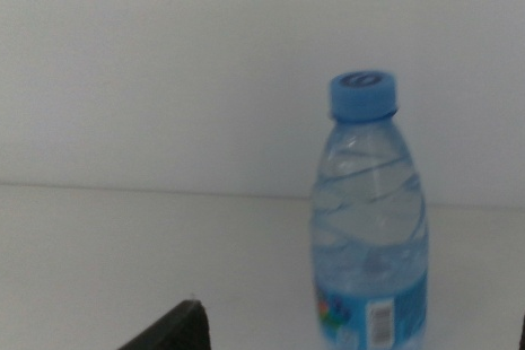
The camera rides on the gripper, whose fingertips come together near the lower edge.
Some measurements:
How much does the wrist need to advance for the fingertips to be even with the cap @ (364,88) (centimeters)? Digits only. 13.7
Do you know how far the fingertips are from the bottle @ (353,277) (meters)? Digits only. 0.149
